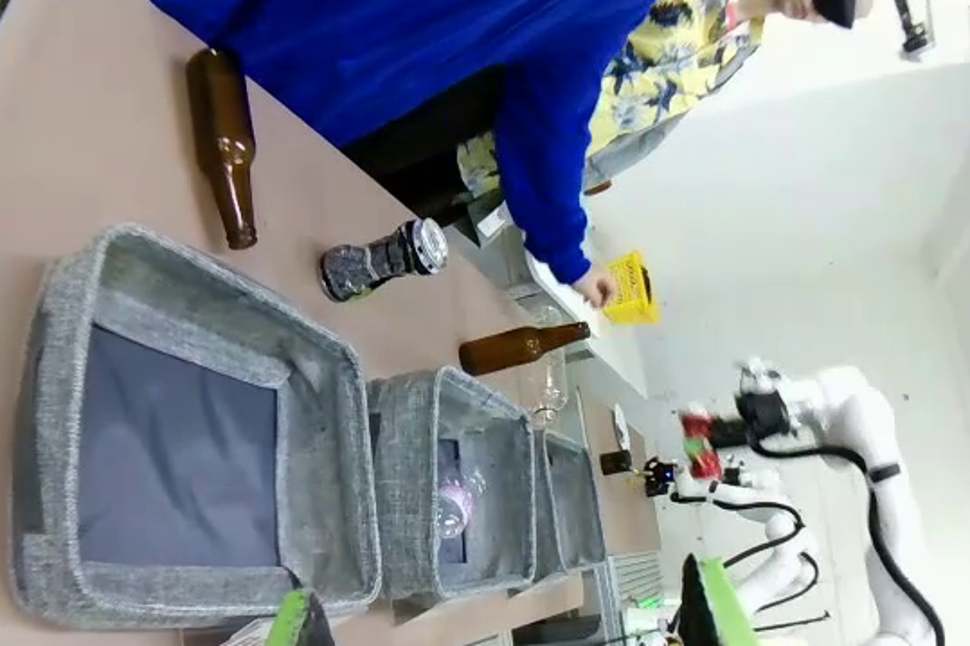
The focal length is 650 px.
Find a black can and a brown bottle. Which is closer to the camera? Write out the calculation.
Black can: at (355, 272), depth ~ 64.7 cm
Brown bottle: at (218, 98), depth ~ 48.7 cm
Comparison: 48.7 < 64.7
Closer to the camera: brown bottle
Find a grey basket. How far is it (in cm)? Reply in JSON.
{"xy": [162, 299], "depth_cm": 42.5}
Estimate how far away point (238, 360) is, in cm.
51.4
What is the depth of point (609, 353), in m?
2.378
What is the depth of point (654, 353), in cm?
351.4
